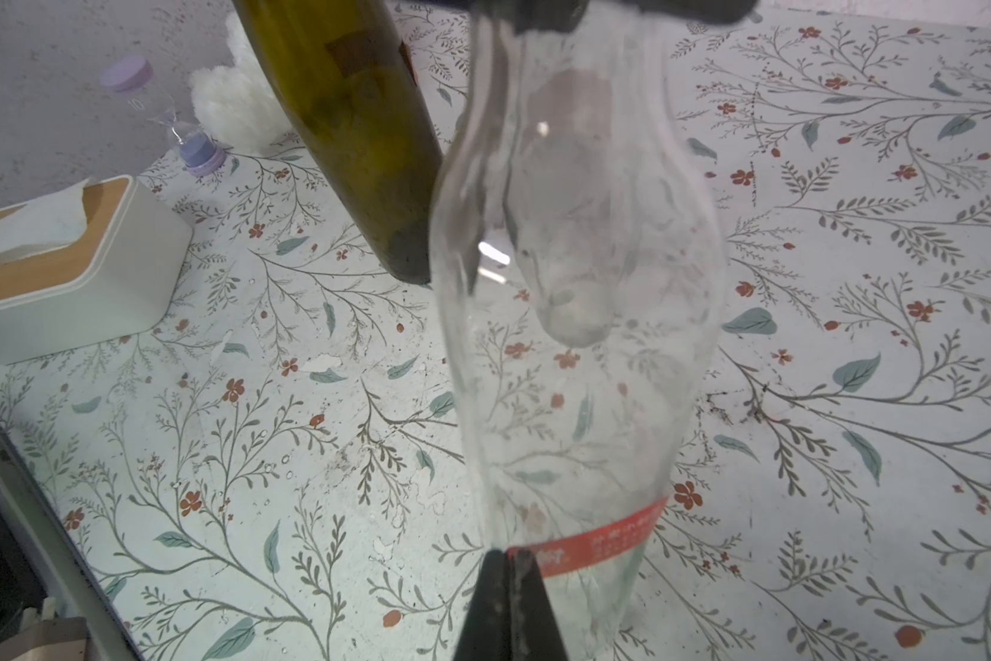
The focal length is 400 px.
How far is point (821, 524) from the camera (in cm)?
20.8
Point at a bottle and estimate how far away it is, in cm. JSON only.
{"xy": [331, 50], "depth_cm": 19.3}
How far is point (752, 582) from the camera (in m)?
0.202
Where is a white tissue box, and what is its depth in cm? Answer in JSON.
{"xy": [89, 292], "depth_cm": 31.6}
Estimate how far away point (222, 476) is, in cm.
28.3
